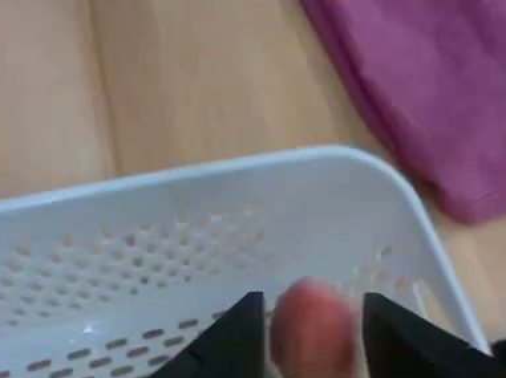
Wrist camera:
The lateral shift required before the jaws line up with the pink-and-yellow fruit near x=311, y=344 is 4 mm to the left.
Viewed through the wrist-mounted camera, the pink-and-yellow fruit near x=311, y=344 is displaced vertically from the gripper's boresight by 5 mm down.
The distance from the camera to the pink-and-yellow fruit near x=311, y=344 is 103 mm.
